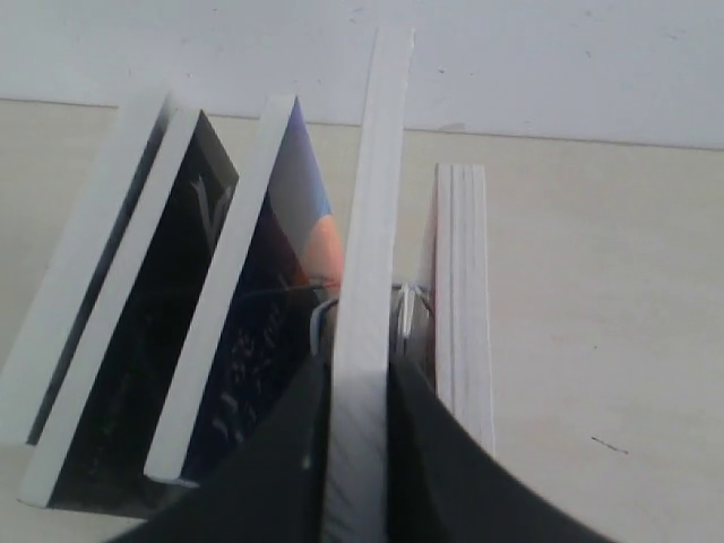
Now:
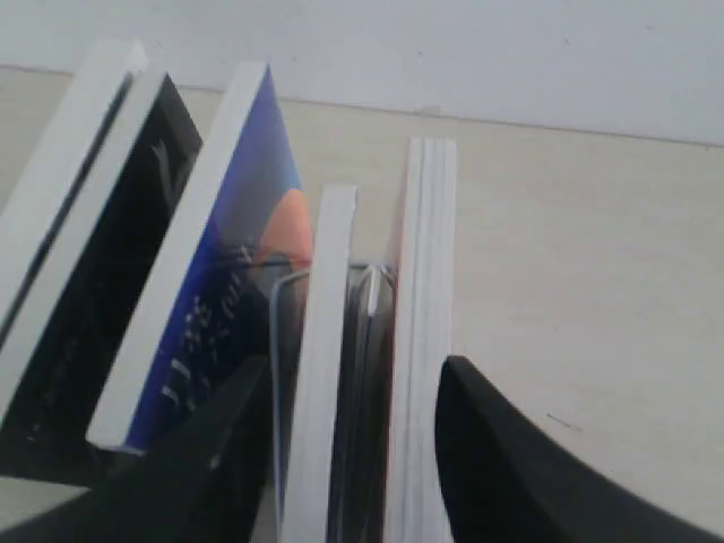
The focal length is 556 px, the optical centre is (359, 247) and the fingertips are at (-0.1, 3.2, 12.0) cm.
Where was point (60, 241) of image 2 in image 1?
[110, 277]
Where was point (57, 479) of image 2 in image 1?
[115, 512]
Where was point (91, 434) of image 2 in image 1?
[147, 468]
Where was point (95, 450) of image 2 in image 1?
[149, 484]
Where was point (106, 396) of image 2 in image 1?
[161, 428]
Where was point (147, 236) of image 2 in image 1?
[189, 270]
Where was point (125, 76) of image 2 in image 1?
[160, 114]
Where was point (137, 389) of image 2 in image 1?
[190, 421]
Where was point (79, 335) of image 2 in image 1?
[131, 369]
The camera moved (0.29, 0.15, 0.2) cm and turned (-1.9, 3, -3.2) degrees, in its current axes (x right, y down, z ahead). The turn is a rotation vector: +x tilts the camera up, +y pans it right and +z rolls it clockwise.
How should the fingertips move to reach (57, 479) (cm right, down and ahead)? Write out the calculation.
Same point in image 1: (115, 512)
Lens distortion: small, but the parallax is too slight for a reliable depth
Depth ≈ 17.9 cm
Right of the camera = (x − centre x) × depth / focal length = (57 − 359) × 17.9 / 556 = -9.7 cm
Down from the camera = (y − centre y) × depth / focal length = (479 − 247) × 17.9 / 556 = 7.5 cm
Offset = (right, down, depth) − fingertips = (-9.7, 7.5, 17.9) − (-0.1, 3.2, 12.0) = (-9.6, 4.3, 5.9) cm
If I closed now, would that point be between the fingertips? no
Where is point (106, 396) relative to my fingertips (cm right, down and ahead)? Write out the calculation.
Same point in image 1: (161, 428)
Lens distortion: small
Without the rotation = (161, 428) rotated by (1.9, -3, 3.2) degrees = (120, 399)
Disparity in x = 120 − 106 = 14 px
Pixels from centre = 120 − 359 = -239 px
Depth = (focal length × move right − pixels from centre × move ahead) / disparity = (556 × 0.29 − (-239) × 0.2) / 14 = (161.24 − (-47.8)) / 14 = 209.04 / 14 = 14.9 cm
Right of the camera = (x − centre x) × depth / focal length = (106 − 359) × 14.9 / 556 = -6.8 cm
Down from the camera = (y − centre y) × depth / focal length = (396 − 247) × 14.9 / 556 = 4.0 cm
Offset = (right, down, depth) − fingertips = (-6.8, 4.0, 14.9) − (-0.1, 3.2, 12.0) = (-6.7, 0.8, 2.9) cm
If I closed now, would that point be between the fingertips? no
